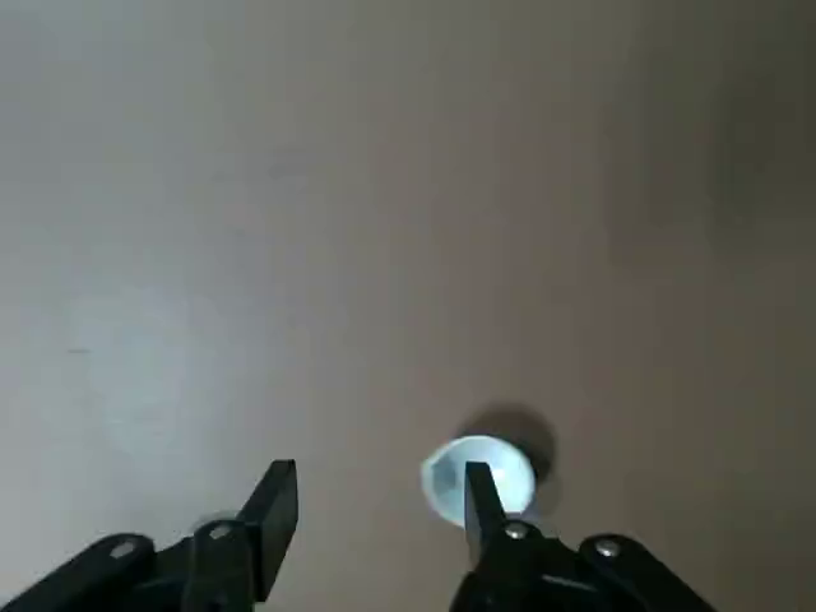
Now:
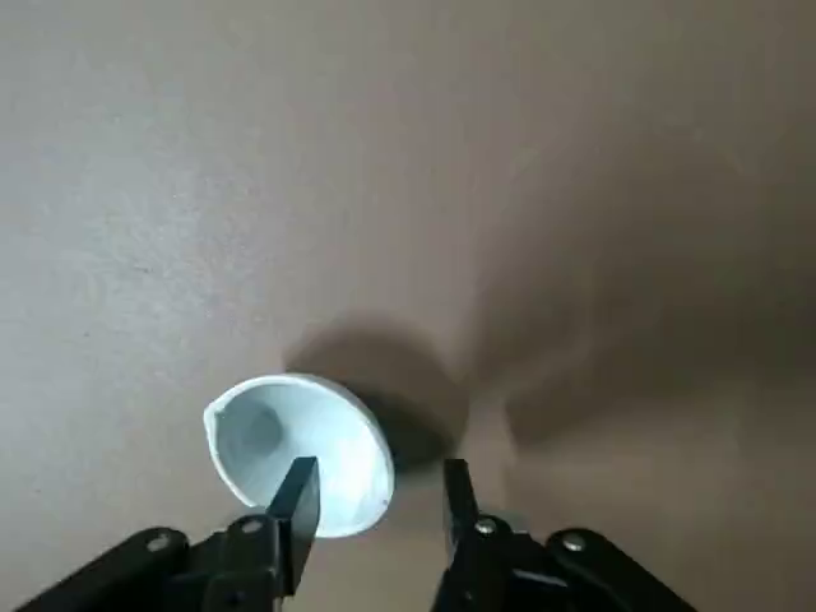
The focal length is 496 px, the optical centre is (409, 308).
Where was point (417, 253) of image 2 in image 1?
[524, 364]
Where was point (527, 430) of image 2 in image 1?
[587, 442]
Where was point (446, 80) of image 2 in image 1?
[531, 292]
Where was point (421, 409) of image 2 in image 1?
[532, 442]
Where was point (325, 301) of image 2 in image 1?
[479, 394]
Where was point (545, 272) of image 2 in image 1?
[584, 364]
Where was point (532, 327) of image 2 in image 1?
[582, 390]
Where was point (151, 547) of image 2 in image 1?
on the gripper
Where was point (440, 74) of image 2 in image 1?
[528, 290]
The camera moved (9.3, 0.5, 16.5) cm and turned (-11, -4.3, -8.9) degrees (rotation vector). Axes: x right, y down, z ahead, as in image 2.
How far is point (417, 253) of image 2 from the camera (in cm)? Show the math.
Match in image 1: (524, 364)
Lens distortion: small
Corrected for the turn = (524, 364) rotated by (11, 4.3, 8.9) degrees = (560, 289)
Parallax in x = 560 - 417 = 143 px
Pixels from centre = 560 - 409 = 151 px
Depth = (focal length * move right - pixels from centre * move ahead) / parallax = (496 * 9.3 - 151 * 16.5) / 143 = (4612.8 - 2491.5) / 143 = 2121.3 / 143 = 14.8 cm
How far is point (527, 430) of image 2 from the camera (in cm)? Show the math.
Match in image 1: (587, 442)
Lens distortion: small
Corrected for the turn = (587, 442) rotated by (11, 4.3, 8.9) degrees = (607, 375)
Parallax in x = 607 - 527 = 80 px
Pixels from centre = 607 - 409 = 198 px
Depth = (focal length * move right - pixels from centre * move ahead) / parallax = (496 * 9.3 - 198 * 16.5) / 80 = (4612.8 - 3267) / 80 = 1345.8 / 80 = 16.8 cm
